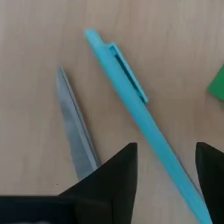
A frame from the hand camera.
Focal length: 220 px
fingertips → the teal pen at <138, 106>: 2.8cm
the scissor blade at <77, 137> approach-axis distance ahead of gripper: 2.0cm
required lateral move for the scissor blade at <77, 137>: Left
